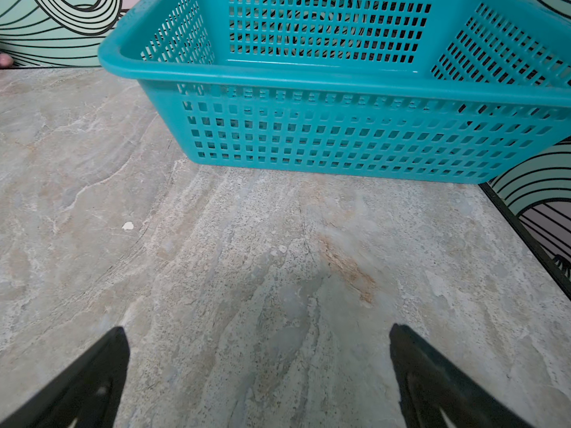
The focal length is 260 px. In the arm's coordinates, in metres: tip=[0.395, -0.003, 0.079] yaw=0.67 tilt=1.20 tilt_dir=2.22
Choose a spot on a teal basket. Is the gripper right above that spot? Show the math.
Teal basket: at (303, 31)
Going straight down, the gripper lands at: (247, 378)
Gap right in the picture: about 0.066 m
Gap up in the picture: about 0.347 m
Picture right, in the arm's axes = (cos(yaw), sin(yaw)) = (cos(0.67), sin(0.67)) = (0.784, 0.621)
Picture up, in the arm's axes = (-sin(yaw), cos(yaw)) = (-0.621, 0.784)
Move = gap right * picture right + gap up * picture up = 0.066 * (0.784, 0.621) + 0.347 * (-0.621, 0.784) = (-0.164, 0.313) m
New position = tip + move = (0.395, -0.003) + (-0.164, 0.313) = (0.231, 0.310) m
Distance to move = sqrt((-0.164)^2 + 0.313^2) = 0.353 m
Lined up (within 0.02 m)? 0.353 >= 0.02, so no
